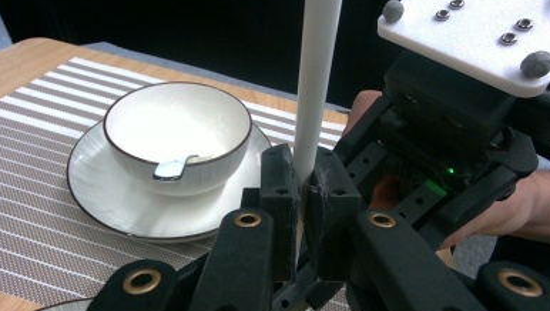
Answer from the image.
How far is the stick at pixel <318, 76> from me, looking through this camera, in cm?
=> 7.0
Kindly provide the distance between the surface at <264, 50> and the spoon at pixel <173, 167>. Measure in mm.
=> 1148
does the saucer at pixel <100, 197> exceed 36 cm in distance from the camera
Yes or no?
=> No.
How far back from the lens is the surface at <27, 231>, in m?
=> 0.235
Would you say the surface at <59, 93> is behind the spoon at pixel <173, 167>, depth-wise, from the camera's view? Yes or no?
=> Yes.
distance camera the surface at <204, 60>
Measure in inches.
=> 53.3
